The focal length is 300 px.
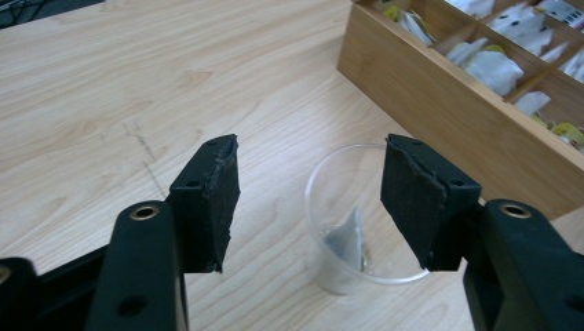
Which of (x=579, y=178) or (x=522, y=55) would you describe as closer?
(x=579, y=178)

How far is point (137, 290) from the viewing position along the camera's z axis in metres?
0.052

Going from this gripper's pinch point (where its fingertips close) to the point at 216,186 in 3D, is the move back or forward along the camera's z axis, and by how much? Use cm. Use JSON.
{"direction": "back", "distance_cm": 2.8}

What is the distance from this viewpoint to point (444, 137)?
254 millimetres

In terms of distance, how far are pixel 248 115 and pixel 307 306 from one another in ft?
0.567

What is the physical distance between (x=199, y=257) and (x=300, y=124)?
0.211m

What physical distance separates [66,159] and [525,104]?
14.69 inches

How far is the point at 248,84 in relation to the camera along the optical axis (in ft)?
0.999

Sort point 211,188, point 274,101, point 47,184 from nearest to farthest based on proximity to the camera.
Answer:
point 211,188 → point 47,184 → point 274,101

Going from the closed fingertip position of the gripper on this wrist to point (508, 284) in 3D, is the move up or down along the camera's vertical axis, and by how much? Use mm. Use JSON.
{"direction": "down", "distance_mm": 21}

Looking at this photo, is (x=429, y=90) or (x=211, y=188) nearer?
(x=211, y=188)

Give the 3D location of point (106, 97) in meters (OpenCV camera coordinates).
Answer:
(-0.176, -0.065, 0.283)

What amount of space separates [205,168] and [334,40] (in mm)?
314

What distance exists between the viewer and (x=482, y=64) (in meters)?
0.241

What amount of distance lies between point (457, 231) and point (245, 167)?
0.193 m

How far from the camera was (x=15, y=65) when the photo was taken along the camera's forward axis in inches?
11.67

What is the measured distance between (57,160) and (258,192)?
0.168 metres

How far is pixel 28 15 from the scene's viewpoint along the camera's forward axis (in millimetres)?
1370

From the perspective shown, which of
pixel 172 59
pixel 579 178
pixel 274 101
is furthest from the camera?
pixel 172 59

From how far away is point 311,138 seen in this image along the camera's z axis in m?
0.273

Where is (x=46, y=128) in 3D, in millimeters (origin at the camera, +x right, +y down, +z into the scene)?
(-215, -32, 259)

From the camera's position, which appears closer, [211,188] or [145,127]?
[211,188]

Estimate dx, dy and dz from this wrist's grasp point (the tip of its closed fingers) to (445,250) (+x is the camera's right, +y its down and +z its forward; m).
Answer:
(0.033, 0.021, -0.029)

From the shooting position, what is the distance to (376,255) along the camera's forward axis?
0.727 feet

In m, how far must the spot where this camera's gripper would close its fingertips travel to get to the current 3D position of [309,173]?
0.143

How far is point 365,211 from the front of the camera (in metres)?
0.239

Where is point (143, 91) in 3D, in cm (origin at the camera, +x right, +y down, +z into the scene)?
(-14.4, -7.2, 29.0)
